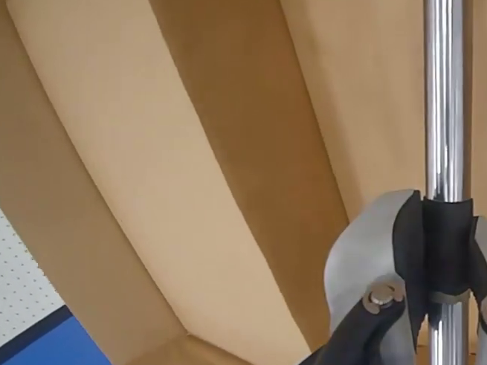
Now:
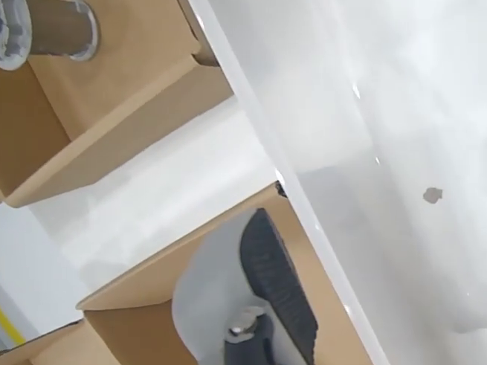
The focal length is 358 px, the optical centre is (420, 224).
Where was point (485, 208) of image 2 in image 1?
out of view
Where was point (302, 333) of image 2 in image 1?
on the gripper
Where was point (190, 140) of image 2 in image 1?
out of view
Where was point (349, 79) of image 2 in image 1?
out of view
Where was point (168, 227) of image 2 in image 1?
out of view
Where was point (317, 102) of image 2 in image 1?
out of view
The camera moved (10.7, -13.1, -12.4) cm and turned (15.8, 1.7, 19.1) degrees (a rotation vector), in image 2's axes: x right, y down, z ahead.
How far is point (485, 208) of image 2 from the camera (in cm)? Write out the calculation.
In image 1: out of view, so can't triangulate
Depth: about 24.2 cm
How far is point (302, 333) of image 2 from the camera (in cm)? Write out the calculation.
In image 1: it moves with the camera, so can't triangulate
Depth: about 10.1 cm
